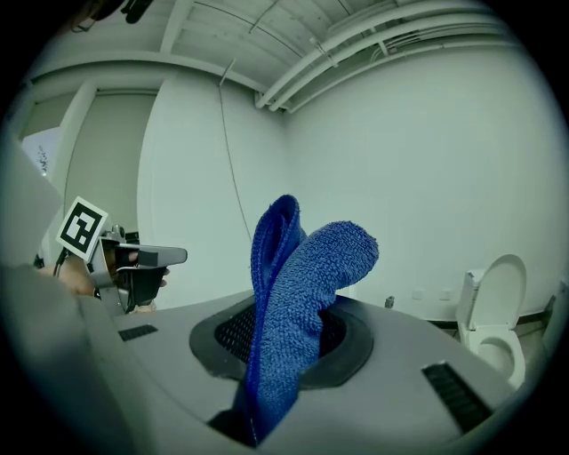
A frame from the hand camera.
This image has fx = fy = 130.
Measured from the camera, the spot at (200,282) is 0.88 m away.
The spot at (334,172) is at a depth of 1.26 m.
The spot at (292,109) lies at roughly 1.42 m from the camera.
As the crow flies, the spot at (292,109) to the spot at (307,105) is 0.19 m.
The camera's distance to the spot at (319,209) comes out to 1.45 m.
